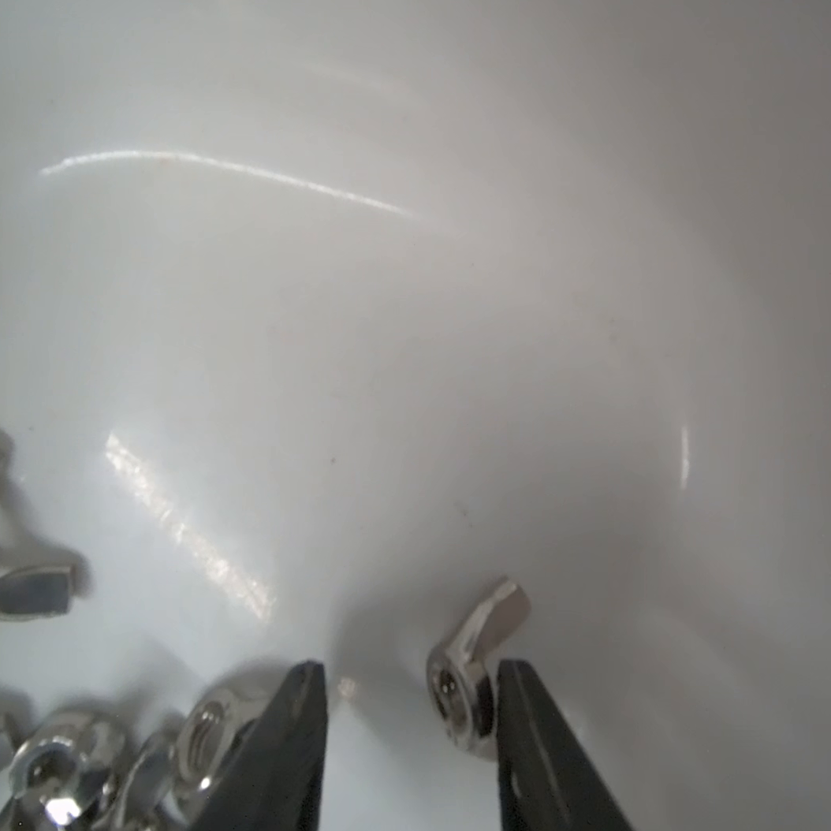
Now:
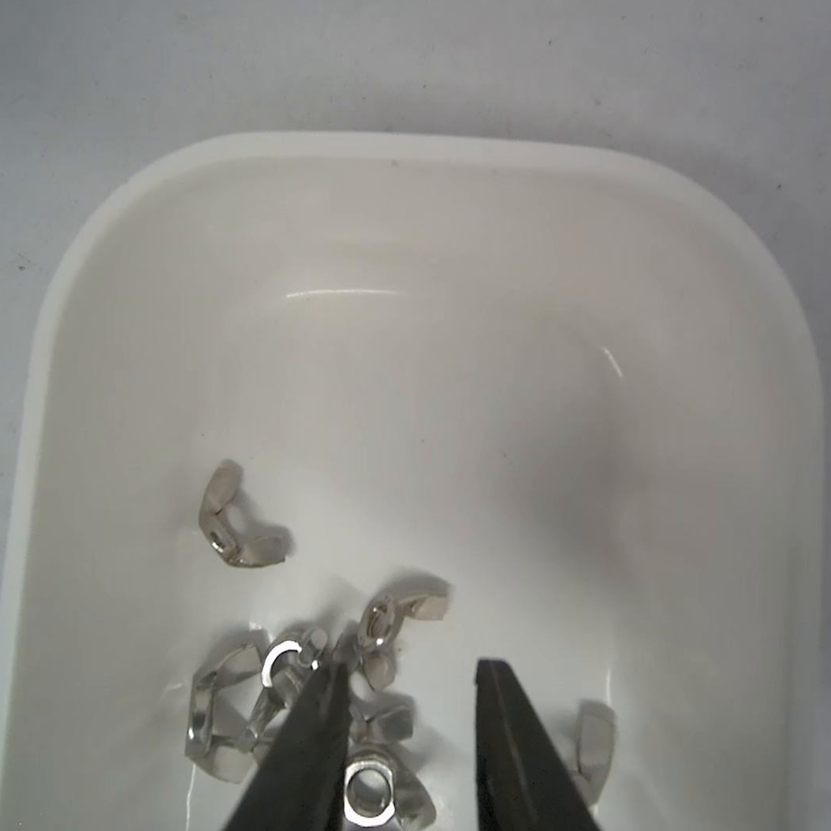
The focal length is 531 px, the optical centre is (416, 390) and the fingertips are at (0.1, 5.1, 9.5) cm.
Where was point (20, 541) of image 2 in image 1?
out of view
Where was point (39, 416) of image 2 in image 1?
out of view
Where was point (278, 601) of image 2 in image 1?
[52, 669]
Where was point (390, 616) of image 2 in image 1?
[228, 731]
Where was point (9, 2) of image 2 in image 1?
out of view
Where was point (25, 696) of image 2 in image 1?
out of view
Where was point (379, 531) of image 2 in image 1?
[240, 585]
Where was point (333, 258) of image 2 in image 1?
[222, 97]
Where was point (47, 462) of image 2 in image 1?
out of view
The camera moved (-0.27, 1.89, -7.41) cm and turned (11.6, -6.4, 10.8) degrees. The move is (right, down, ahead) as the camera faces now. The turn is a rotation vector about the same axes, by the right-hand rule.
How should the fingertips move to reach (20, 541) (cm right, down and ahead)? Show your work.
In image 1: out of view, so can't triangulate
Estimated depth ≈ 11.4 cm
Right of the camera ≈ -8.5 cm
Down from the camera ≈ 3.0 cm
Offset = (right, down, depth) − fingertips = (-8.5, 3.0, 11.4) − (0.1, 5.1, 9.5) = (-8.6, -2.1, 1.9) cm
Between the fingers? no
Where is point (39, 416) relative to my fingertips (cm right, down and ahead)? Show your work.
In image 1: out of view, so can't triangulate
Estimated depth ≈ 11.5 cm
Right of the camera = (x − centre x) × depth ÷ focal length = (39 − 416) × 11.5 ÷ 531 = -8.2 cm
Down from the camera = (y − centre y) × depth ÷ focal length = (416 − 390) × 11.5 ÷ 531 = 0.6 cm
Offset = (right, down, depth) − fingertips = (-8.2, 0.6, 11.5) − (0.1, 5.1, 9.5) = (-8.3, -4.5, 2.0) cm
Between the fingers? no
